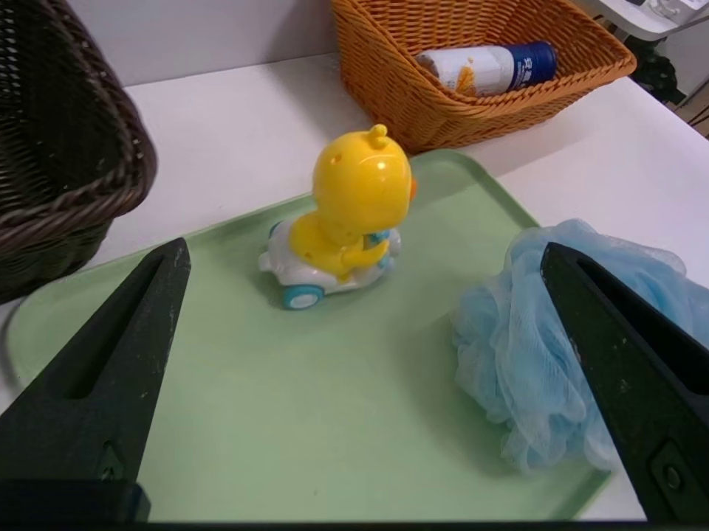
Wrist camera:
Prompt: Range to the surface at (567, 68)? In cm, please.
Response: The surface at (567, 68) sits about 53.0cm away.

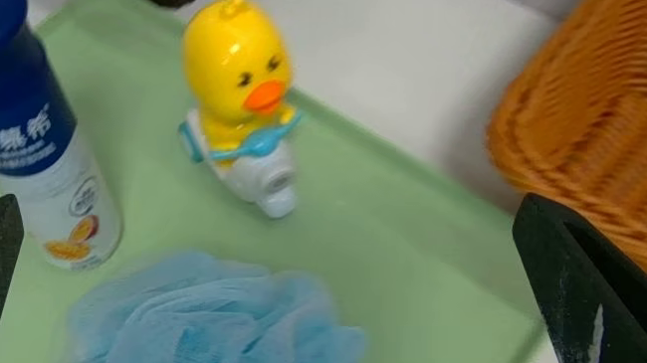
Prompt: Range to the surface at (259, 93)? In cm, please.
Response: The surface at (259, 93) sits about 31.9cm away.

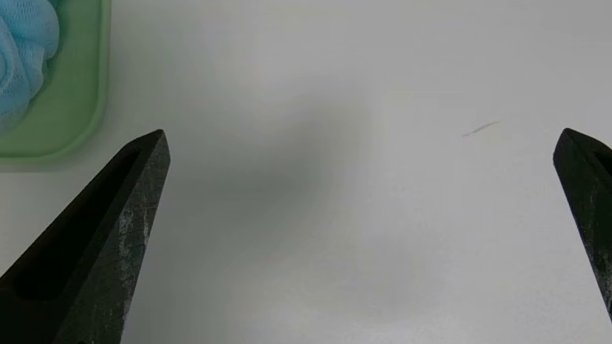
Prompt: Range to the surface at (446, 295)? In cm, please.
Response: The surface at (446, 295) sits about 26.5cm away.

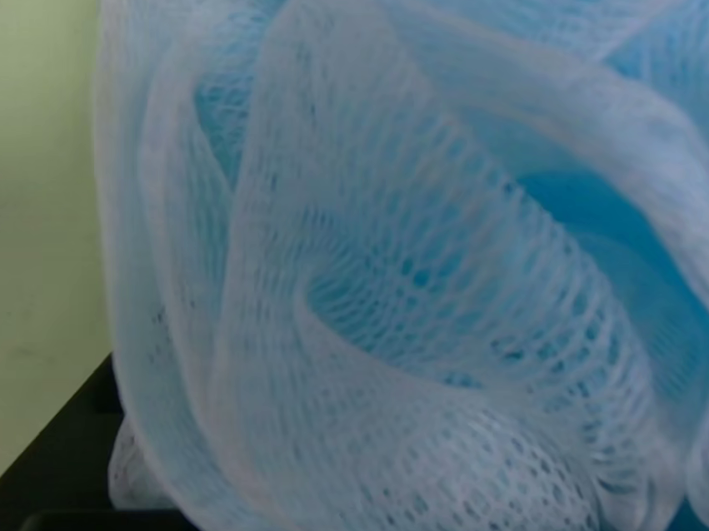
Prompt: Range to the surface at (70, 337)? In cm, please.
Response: The surface at (70, 337) sits about 12.9cm away.

